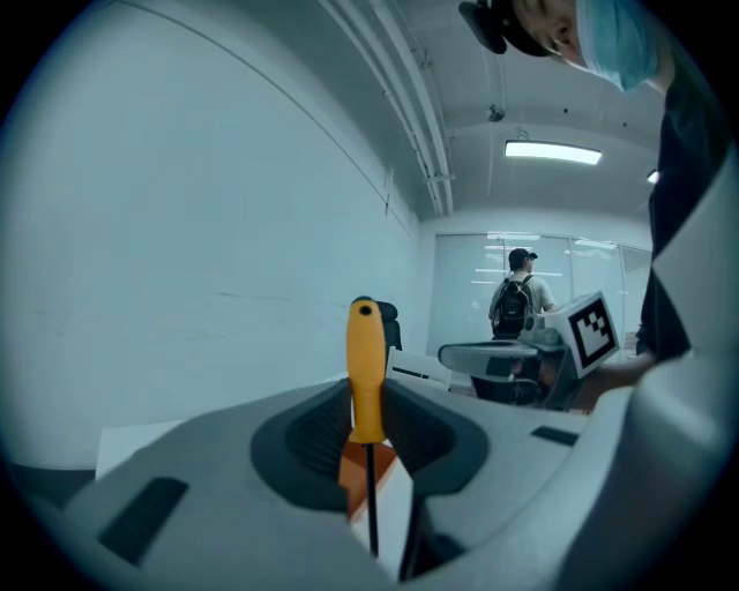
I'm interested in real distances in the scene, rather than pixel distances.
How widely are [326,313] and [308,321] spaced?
139mm

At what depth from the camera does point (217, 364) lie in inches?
20.02

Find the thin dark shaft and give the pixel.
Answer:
(373, 503)

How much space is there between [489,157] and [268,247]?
332.1cm

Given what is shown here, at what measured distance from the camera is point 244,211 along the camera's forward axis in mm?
571

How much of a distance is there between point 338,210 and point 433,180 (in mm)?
1482

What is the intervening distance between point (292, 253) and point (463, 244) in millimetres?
2600

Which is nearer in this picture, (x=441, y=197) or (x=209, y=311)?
(x=209, y=311)

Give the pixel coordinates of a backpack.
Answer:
(513, 306)

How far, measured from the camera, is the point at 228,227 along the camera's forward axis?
0.526 m

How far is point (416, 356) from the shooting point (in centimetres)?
90.9

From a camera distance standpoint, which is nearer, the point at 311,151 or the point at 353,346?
the point at 353,346

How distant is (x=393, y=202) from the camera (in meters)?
1.827

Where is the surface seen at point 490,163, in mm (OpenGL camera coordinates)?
(1609, 1741, -1691)

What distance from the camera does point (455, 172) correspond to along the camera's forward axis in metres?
2.541

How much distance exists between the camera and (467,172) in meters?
2.468

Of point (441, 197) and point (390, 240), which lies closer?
point (390, 240)

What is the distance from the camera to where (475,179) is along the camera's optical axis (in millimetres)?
2423

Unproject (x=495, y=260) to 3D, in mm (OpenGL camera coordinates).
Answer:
(1926, 524, -2261)
